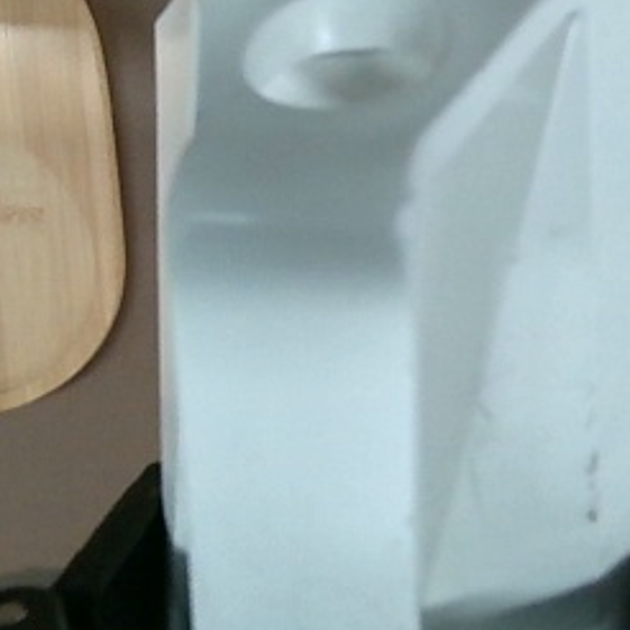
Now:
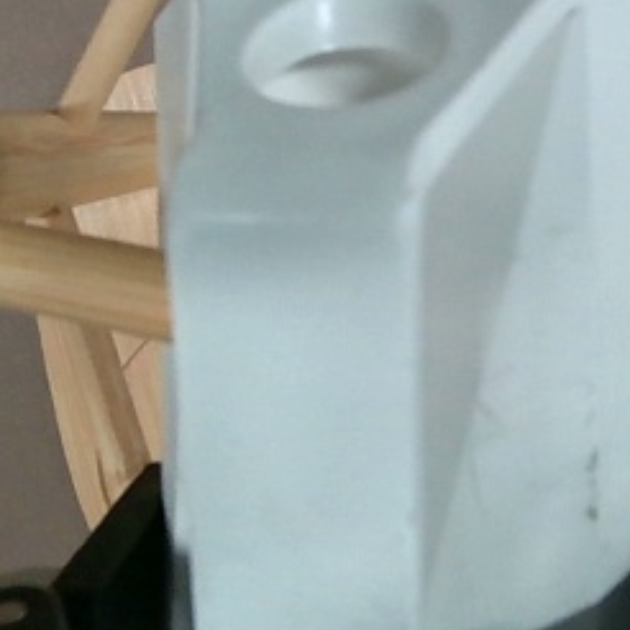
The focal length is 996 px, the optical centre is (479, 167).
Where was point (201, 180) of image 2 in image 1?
moved
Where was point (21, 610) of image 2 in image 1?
on the gripper
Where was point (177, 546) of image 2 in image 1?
on the gripper
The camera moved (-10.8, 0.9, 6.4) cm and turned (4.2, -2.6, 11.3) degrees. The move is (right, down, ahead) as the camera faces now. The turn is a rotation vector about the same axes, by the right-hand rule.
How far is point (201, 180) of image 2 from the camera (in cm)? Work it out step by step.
In image 1: it moved, so can't triangulate
Depth ≈ 10.3 cm
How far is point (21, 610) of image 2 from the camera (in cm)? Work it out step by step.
In image 1: it moves with the camera, so can't triangulate
Depth ≈ 11.0 cm
